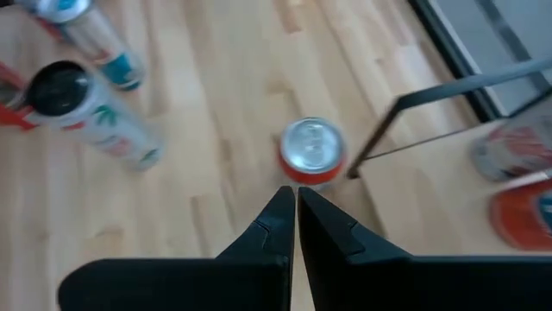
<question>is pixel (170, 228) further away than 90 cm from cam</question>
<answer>No</answer>
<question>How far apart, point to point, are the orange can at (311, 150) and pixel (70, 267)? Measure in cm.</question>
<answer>32.1</answer>
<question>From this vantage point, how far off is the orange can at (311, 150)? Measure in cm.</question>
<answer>24.6</answer>
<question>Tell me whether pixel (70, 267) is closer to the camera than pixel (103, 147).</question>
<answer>No</answer>
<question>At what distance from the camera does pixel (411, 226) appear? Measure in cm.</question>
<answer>29.5</answer>
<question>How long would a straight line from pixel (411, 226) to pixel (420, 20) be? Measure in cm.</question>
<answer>33.5</answer>
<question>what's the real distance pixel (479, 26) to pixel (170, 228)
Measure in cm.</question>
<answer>63.0</answer>
